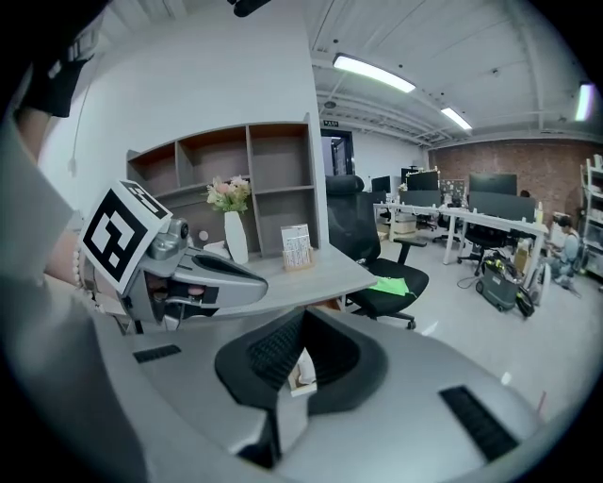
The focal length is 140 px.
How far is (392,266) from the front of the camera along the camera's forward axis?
924 millimetres

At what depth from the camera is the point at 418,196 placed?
1.883 meters

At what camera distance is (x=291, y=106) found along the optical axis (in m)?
0.571

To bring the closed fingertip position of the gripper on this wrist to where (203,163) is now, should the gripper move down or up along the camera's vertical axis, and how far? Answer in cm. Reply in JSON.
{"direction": "up", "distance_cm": 40.5}

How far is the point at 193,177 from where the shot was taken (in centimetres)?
54.2

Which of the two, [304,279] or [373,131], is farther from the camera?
[373,131]

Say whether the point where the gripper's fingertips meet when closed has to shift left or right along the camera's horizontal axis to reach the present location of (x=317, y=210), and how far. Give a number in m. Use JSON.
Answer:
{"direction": "right", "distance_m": 0.061}

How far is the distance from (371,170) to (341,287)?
4206 millimetres

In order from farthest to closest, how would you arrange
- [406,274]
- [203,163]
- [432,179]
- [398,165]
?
[398,165] → [432,179] → [406,274] → [203,163]

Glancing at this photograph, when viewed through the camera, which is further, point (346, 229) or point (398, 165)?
point (398, 165)

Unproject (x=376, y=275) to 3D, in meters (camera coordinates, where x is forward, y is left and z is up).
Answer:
(0.871, -0.471, -0.253)

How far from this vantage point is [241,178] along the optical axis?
49.1 cm

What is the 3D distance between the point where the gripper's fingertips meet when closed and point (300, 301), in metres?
0.225

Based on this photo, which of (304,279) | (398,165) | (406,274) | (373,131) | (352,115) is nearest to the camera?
(304,279)

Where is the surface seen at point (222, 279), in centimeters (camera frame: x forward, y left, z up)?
(11.8, 7.7, -3.9)

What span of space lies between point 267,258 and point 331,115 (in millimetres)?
3742

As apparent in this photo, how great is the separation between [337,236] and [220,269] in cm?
94.6

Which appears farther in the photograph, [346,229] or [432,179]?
[432,179]

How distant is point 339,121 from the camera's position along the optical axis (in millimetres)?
2718

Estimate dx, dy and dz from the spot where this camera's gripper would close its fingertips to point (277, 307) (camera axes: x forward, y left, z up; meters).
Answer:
(0.192, 0.057, -0.103)

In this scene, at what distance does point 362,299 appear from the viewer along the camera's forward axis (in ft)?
2.225

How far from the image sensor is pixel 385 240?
9.528 ft

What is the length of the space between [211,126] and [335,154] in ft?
12.904

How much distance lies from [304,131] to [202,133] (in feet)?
1.426

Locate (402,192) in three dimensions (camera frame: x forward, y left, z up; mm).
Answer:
(2217, -1763, 819)

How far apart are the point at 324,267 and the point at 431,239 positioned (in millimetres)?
3456

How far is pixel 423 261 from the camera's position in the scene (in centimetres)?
176.7
